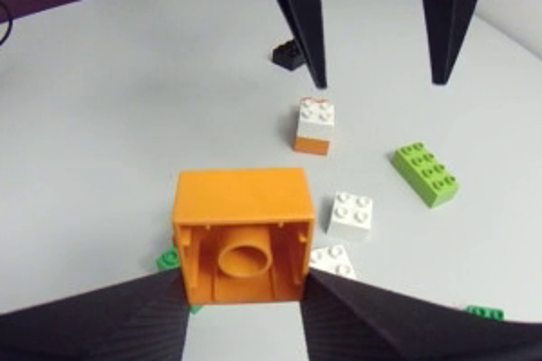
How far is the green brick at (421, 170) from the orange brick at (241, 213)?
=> approximately 0.304 m
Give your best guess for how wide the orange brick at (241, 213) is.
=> approximately 0.032 m
